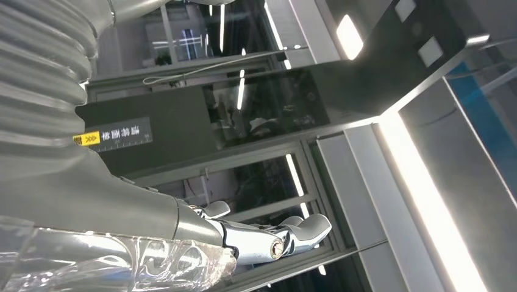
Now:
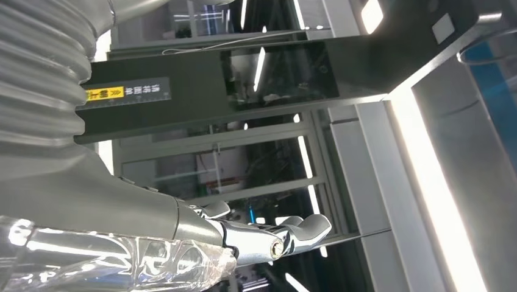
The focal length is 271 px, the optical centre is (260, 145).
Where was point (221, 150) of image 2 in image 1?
[208, 174]
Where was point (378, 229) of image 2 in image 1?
[375, 242]
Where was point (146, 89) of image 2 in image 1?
[125, 132]
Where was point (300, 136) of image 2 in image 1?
[288, 154]
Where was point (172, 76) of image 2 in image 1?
[152, 116]
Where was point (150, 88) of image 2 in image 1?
[129, 131]
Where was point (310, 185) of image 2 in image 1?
[302, 203]
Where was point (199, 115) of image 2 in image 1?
[184, 155]
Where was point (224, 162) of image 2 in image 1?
[212, 186]
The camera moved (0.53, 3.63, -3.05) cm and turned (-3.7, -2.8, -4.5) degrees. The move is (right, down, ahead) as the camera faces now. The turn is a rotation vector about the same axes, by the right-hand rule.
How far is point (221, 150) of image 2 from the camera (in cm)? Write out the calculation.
In image 1: (208, 174)
Lens distortion: small
Corrected for the turn = (208, 174) rotated by (3.7, 2.8, 4.5) degrees = (220, 153)
Parallax in y = 153 - 150 = 3 px, too small to triangulate
Depth: about 342.6 cm
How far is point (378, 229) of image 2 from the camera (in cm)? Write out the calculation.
In image 1: (375, 242)
Lens distortion: small
Corrected for the turn = (375, 242) rotated by (3.7, 2.8, 4.5) degrees = (381, 234)
Parallax in y = 234 - 229 = 5 px, too small to triangulate
Depth: about 285.6 cm
